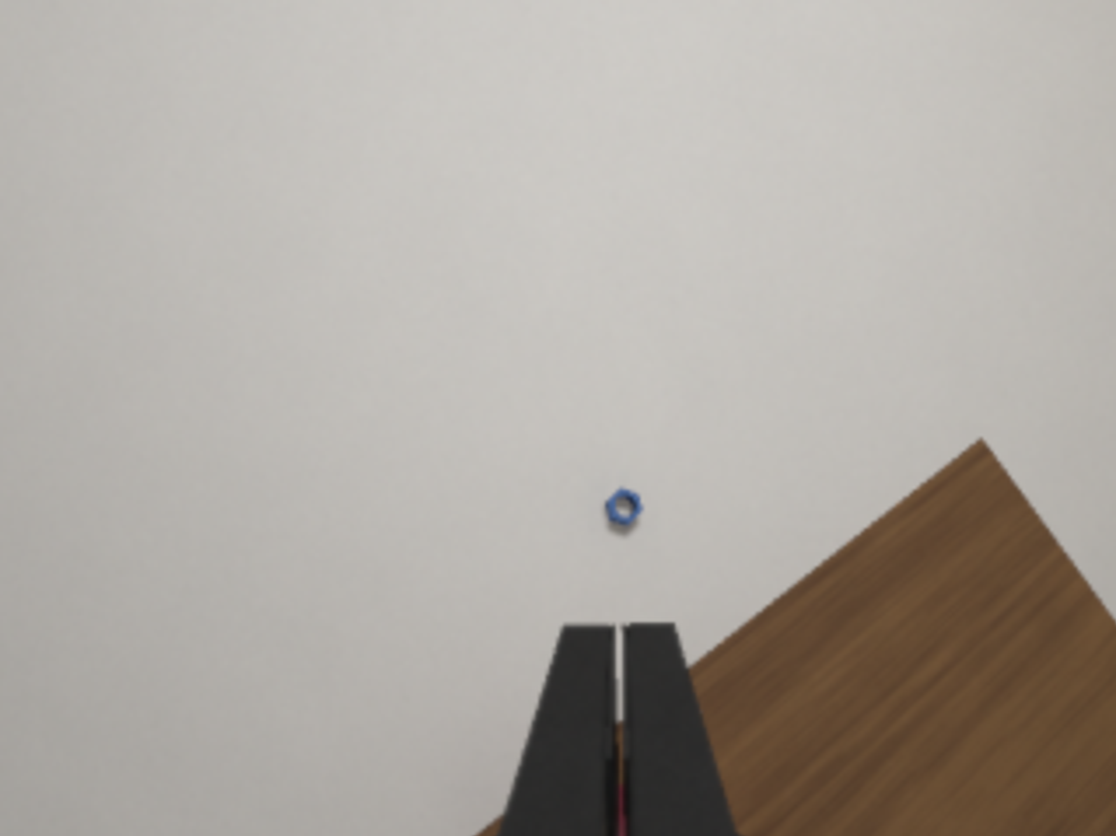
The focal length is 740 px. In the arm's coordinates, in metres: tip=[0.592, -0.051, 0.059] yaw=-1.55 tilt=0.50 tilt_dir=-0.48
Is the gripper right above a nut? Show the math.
Nut: pixel (613, 512)
Where the gripper would land: (526, 678)
Offset right in the image ≈ 0.025 m
Offset up in the image ≈ 0.047 m
Image right, in the arm's axes = (cos(yaw), sin(yaw)) = (cos(-1.55), sin(-1.55)) = (0.021, -1.000)
Image up, in the arm's axes = (-sin(yaw), cos(yaw)) = (1.000, 0.021)
Move = offset right × image right + offset up × image up = 0.025 × (0.021, -1.000) + 0.047 × (1.000, 0.021) = (0.048, -0.024) m
New position = tip + move = (0.592, -0.051) + (0.048, -0.024) = (0.640, -0.075) m
Length of the move = √(0.048² + (-0.024)²) = 0.054 m
Lined up (within 0.02 m)? 0.054 ≥ 0.02, so no
